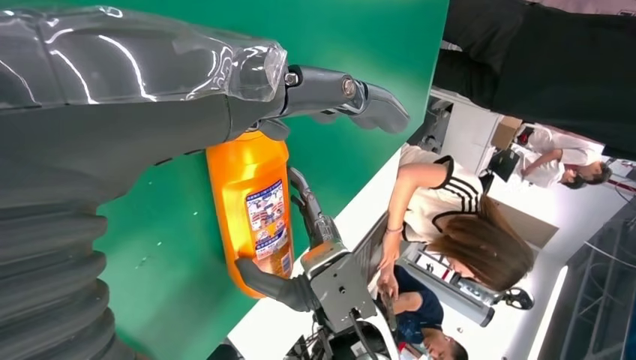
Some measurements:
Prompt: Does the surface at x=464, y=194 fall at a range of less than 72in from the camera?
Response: yes

